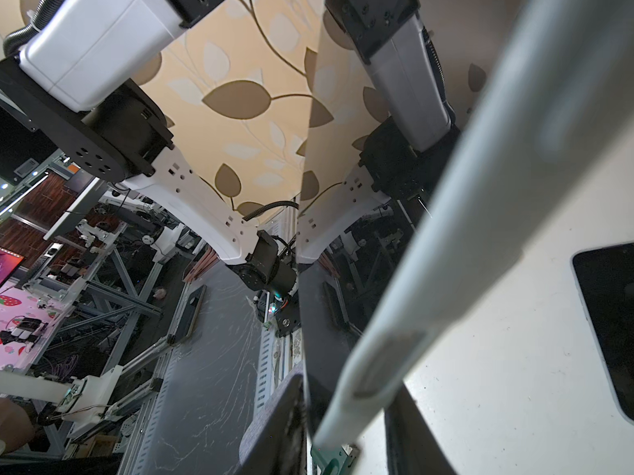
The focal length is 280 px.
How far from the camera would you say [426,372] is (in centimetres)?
32.7

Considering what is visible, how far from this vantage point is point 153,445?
64.5cm

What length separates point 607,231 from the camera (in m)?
0.268

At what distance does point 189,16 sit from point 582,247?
418 mm

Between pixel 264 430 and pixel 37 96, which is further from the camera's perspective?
pixel 37 96

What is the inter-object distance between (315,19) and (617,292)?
63.9 cm

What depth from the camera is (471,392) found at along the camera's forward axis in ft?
0.933

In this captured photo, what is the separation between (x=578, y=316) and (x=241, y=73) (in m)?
0.700

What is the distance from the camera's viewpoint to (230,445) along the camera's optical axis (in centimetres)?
48.8

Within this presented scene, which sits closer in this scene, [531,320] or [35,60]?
[35,60]

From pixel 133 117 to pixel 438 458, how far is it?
16.14 inches

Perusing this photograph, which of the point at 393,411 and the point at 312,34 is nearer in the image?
the point at 393,411

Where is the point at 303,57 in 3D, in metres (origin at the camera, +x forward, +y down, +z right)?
(0.604, -0.372, -0.027)

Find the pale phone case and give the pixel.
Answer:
(452, 247)

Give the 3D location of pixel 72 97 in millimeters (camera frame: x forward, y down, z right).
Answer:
(274, -120, -221)

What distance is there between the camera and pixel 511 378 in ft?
0.872

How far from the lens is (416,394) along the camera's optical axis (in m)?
0.322

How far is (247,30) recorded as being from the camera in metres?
0.574
